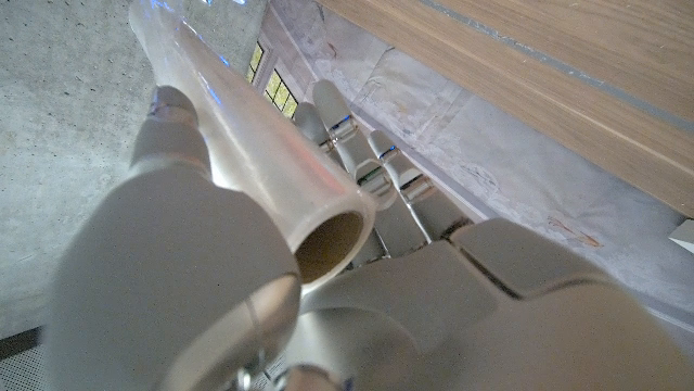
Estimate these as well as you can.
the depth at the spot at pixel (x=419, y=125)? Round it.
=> The z-distance from the camera to the spot at pixel (x=419, y=125) is 65 centimetres.
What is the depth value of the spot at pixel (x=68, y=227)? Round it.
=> In camera coordinates, the spot at pixel (x=68, y=227) has a depth of 87 centimetres.
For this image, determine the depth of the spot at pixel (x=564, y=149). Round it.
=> In this image, the depth of the spot at pixel (x=564, y=149) is roughly 54 centimetres.
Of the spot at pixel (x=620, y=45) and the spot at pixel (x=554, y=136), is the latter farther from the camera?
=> Yes.
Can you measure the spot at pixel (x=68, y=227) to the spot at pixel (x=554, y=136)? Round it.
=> The segment joining the spot at pixel (x=68, y=227) and the spot at pixel (x=554, y=136) has a length of 150 centimetres.
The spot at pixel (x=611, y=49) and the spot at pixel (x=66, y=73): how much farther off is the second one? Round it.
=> The depth of the spot at pixel (x=66, y=73) exceeds that of the spot at pixel (x=611, y=49) by 40 centimetres.
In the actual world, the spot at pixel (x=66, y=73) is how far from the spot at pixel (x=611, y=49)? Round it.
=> The segment joining the spot at pixel (x=66, y=73) and the spot at pixel (x=611, y=49) has a length of 112 centimetres.
